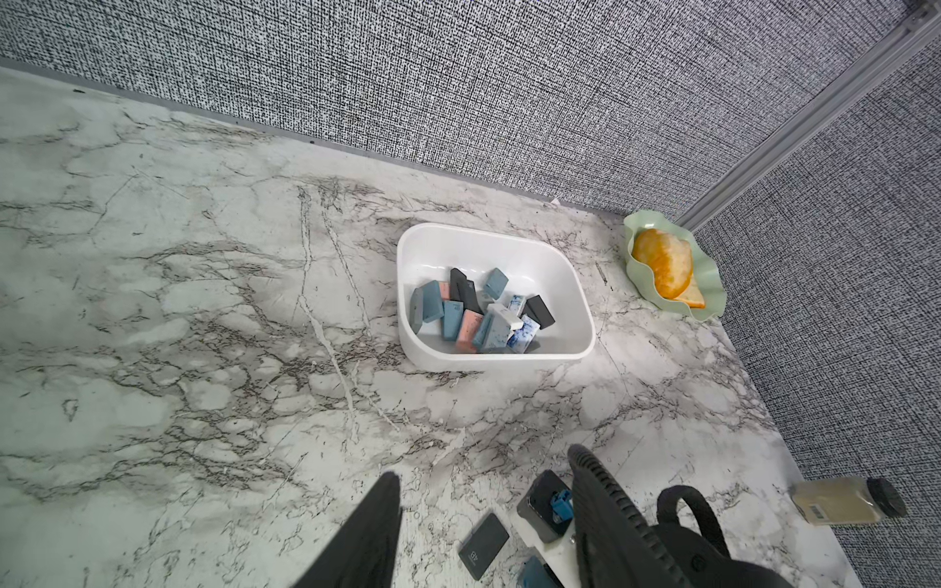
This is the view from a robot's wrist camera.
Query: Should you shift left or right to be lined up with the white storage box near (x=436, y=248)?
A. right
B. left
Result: B.
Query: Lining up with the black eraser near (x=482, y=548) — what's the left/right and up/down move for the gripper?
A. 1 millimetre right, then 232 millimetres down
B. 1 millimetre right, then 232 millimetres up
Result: A.
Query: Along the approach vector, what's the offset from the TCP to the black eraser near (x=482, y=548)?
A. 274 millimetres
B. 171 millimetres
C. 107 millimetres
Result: C.
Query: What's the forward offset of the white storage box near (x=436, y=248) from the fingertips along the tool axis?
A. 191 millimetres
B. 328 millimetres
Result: B.
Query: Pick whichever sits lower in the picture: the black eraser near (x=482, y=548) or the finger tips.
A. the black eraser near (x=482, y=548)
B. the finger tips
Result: A.
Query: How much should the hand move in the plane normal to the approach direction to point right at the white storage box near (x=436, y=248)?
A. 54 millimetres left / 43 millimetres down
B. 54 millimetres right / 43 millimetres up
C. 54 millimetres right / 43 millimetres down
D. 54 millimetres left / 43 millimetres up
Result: A.
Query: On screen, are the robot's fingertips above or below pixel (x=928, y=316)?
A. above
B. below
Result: B.
